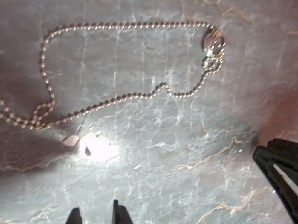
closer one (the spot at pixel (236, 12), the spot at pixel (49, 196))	spot at pixel (49, 196)
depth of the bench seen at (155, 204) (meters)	0.167
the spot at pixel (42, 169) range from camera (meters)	0.103
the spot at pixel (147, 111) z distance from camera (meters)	0.134
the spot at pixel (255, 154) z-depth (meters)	0.214
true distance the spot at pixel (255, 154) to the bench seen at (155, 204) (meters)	0.105
